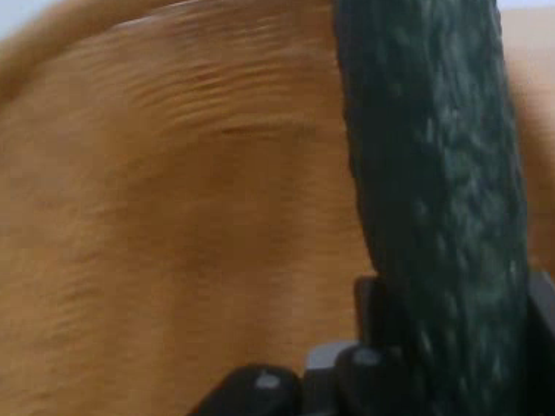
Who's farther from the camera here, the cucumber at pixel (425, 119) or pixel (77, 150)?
pixel (77, 150)
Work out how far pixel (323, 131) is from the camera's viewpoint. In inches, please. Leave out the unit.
15.6
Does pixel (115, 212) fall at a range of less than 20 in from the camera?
yes
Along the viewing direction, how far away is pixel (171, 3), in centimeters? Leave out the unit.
39.1
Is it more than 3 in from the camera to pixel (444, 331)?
yes
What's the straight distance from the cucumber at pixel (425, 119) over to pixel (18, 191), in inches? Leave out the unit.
10.5
